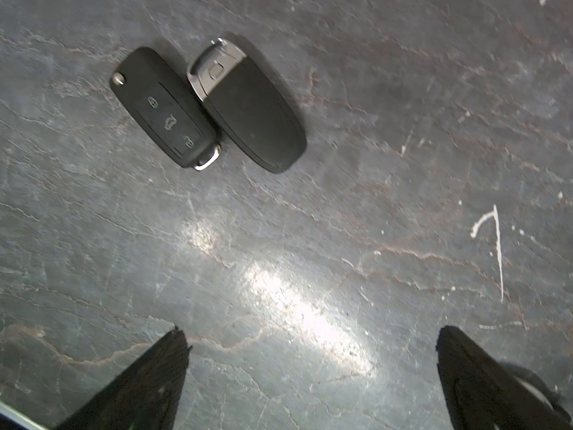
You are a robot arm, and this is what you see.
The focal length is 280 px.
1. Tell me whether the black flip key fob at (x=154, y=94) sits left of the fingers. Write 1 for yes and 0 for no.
1
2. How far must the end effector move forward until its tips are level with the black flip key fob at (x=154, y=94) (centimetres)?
9.9 centimetres
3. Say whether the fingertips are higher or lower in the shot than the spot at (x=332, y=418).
higher
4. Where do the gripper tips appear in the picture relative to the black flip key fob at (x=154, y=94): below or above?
below
